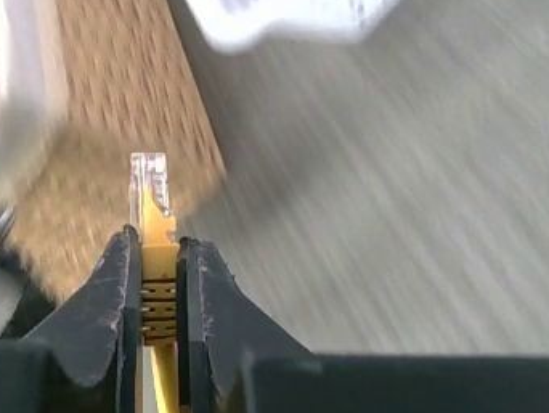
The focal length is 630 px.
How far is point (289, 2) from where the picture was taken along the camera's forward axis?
1.058 ft

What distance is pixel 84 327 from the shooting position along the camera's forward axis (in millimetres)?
85

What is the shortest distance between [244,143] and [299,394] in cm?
44.8

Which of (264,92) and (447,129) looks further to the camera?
(264,92)

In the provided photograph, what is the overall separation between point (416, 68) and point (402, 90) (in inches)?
0.60

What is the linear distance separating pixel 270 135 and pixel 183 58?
0.145m

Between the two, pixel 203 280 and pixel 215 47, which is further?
pixel 215 47

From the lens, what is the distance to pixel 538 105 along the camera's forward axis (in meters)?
0.324

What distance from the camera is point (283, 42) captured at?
46.8cm

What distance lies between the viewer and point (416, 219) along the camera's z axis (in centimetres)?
36.0

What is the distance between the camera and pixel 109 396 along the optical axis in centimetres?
6.7

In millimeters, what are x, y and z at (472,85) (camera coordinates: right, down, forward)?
(105, -65, 351)

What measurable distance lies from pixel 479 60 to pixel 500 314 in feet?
0.438

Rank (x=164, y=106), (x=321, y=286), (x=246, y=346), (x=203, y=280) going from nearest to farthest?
(x=246, y=346)
(x=203, y=280)
(x=321, y=286)
(x=164, y=106)

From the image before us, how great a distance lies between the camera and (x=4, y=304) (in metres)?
0.257

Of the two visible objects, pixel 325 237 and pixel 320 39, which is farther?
pixel 320 39

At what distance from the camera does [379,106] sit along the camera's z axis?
39.3 cm

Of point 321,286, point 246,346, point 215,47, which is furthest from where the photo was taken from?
point 215,47

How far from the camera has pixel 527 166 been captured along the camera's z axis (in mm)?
323

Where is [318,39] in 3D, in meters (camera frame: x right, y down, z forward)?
(0.030, -0.117, 0.442)

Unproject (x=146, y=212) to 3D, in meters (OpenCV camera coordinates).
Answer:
(-0.029, 0.001, 0.138)

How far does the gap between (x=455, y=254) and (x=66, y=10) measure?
0.338m

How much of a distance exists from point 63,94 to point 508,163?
0.899 ft
